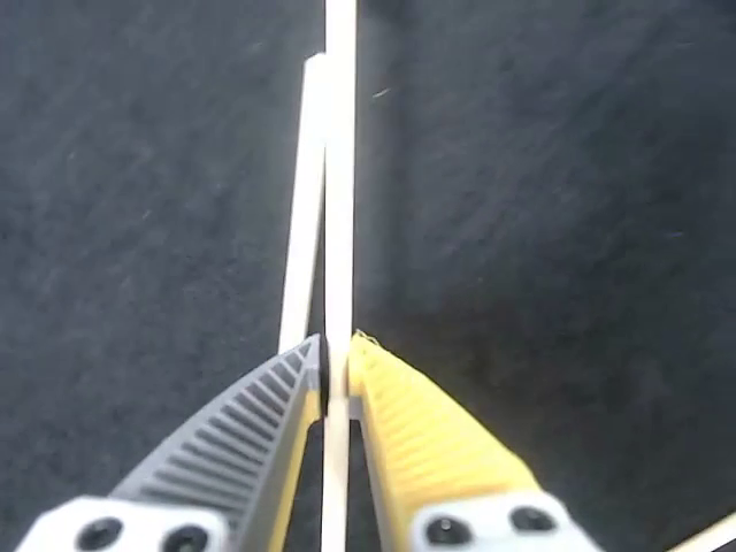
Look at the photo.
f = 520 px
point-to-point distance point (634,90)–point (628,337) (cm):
6.4
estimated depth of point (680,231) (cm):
13.4
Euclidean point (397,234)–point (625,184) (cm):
5.8
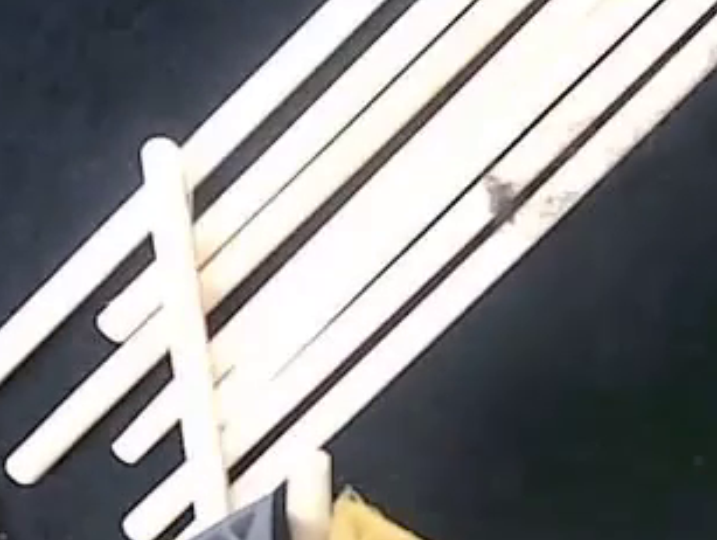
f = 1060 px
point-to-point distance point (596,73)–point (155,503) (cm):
9.7
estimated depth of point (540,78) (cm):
16.4
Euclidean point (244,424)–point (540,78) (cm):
7.1
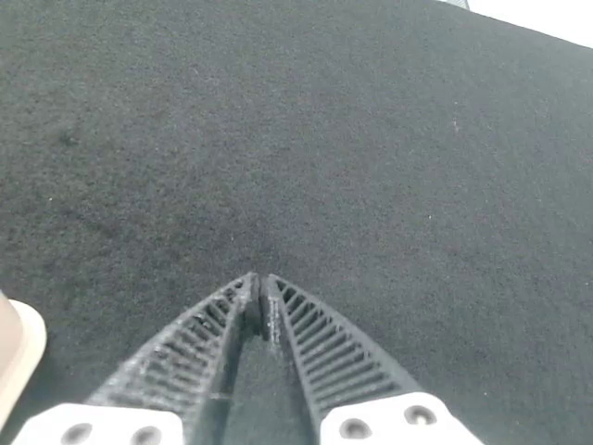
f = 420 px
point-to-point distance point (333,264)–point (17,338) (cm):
14.8
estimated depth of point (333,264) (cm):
23.3
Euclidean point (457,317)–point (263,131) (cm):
15.8
